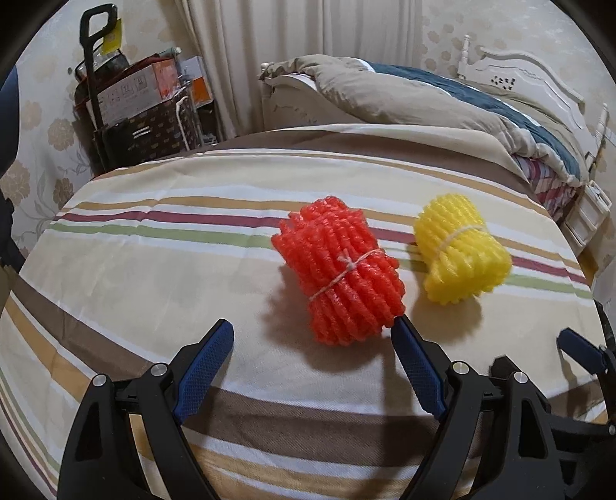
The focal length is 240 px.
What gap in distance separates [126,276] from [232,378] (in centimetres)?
12.4

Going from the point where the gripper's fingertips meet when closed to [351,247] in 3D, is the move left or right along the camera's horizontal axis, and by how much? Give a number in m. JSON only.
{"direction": "right", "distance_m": 0.018}

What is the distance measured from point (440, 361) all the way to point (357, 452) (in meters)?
0.059

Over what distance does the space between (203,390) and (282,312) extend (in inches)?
2.52

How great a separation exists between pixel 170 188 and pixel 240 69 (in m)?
1.677

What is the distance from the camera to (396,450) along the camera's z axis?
0.263 feet

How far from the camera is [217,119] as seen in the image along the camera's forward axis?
1.418 metres

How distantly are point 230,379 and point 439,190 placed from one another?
23.8 cm

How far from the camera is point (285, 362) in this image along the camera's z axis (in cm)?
11.3

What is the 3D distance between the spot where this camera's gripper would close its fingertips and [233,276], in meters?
0.057

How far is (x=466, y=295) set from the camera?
0.111 m

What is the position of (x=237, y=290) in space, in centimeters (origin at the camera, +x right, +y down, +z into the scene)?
(-4.4, 2.0, 14.1)

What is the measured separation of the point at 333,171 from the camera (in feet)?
0.727

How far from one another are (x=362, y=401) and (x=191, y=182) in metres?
0.248

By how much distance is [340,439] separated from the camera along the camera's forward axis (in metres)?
0.087

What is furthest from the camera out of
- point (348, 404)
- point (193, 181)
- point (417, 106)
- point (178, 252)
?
point (417, 106)

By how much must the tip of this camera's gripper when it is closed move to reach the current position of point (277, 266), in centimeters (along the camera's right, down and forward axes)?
(-2.0, -3.0, 2.1)

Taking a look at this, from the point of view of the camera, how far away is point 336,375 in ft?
0.354

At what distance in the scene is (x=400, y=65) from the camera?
1526mm

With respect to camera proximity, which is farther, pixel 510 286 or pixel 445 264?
pixel 510 286

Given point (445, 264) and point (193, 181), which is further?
point (193, 181)

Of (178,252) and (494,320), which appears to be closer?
(494,320)

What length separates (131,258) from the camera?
0.522 ft

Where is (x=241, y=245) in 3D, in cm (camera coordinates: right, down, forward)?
(-4.8, -0.9, 16.4)

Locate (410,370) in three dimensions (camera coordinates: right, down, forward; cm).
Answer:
(4.3, 4.8, 8.6)

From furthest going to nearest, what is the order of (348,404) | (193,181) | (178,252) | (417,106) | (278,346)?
(417,106) > (193,181) > (178,252) > (278,346) > (348,404)

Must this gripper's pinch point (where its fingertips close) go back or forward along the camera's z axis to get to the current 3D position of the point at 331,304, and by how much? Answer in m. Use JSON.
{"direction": "back", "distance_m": 0.032}
